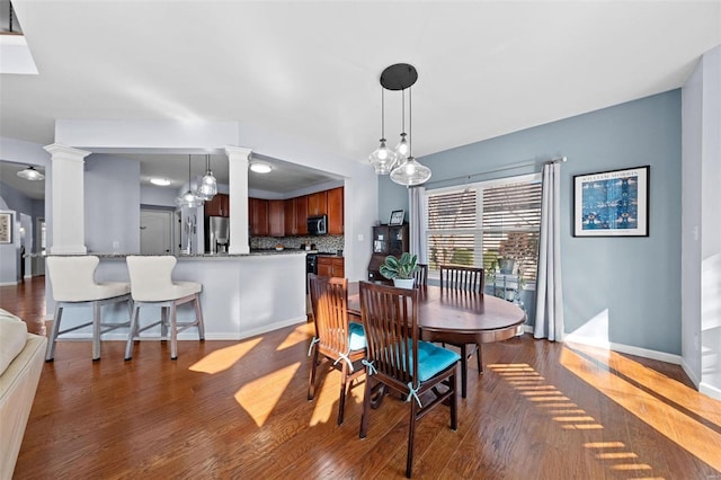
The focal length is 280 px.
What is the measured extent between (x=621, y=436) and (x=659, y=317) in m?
1.62

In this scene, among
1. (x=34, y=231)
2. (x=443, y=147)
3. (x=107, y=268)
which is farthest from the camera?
(x=34, y=231)

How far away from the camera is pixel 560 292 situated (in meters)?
2.97

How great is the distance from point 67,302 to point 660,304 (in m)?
5.34

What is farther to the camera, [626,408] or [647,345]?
[647,345]

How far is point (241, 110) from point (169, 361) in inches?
97.1

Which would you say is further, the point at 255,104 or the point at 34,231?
the point at 34,231

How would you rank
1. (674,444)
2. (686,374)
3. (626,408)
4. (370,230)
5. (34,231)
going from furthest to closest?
(34,231), (370,230), (686,374), (626,408), (674,444)

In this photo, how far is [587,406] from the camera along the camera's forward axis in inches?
72.4

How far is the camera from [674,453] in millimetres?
1440

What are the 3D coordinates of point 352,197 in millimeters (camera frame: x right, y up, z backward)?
(-136, 681, -4504)

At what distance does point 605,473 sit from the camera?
131cm

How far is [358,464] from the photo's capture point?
137 cm

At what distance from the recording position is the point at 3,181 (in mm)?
6113

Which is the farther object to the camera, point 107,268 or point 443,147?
point 443,147

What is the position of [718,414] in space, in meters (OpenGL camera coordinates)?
(2.24, -1.09, -1.75)

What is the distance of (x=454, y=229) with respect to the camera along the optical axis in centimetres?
404

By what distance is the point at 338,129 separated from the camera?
329cm

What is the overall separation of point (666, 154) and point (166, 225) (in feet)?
28.8

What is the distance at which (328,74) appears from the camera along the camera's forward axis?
7.25 feet

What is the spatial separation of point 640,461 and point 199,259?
3619mm

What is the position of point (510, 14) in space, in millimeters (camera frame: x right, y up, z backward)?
(879, 1321, -1634)

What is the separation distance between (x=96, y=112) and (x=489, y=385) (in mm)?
4437
